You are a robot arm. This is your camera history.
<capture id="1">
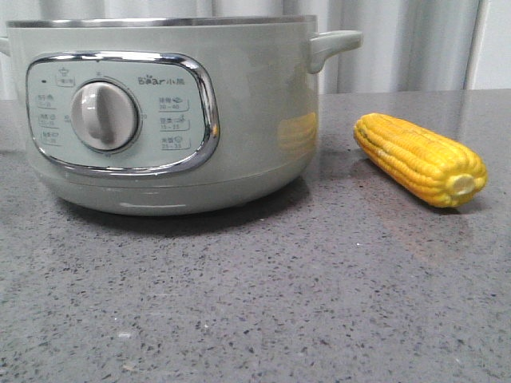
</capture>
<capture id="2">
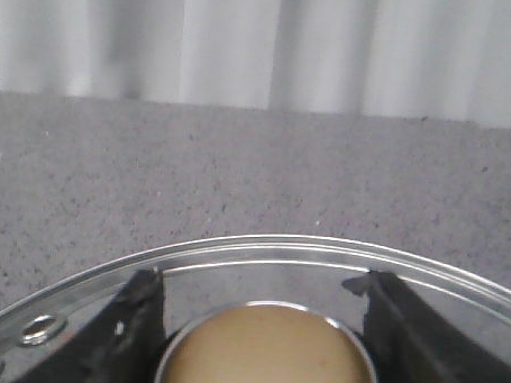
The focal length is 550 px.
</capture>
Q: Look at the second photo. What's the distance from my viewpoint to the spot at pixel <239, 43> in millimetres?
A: 527
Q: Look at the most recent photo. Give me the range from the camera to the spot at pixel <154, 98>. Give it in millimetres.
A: 567
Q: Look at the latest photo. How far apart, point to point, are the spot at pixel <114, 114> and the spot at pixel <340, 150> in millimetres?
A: 216
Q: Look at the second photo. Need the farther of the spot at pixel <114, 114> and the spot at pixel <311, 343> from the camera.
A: spot at pixel <114, 114>
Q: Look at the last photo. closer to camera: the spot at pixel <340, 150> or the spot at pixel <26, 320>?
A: spot at pixel <26, 320>
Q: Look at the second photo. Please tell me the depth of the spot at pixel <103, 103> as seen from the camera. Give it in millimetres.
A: 552
